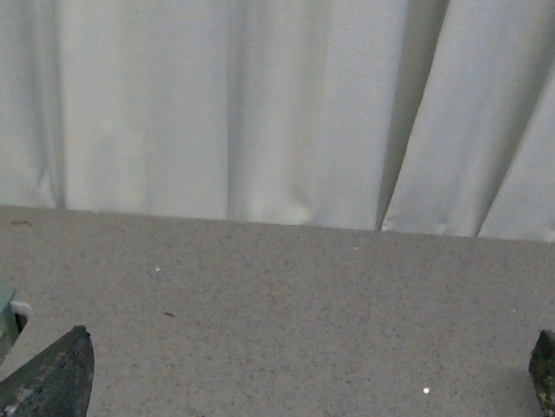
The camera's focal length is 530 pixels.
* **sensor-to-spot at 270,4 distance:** 54.7 cm
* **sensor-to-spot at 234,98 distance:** 59.5 cm
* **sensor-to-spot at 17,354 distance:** 45.0 cm
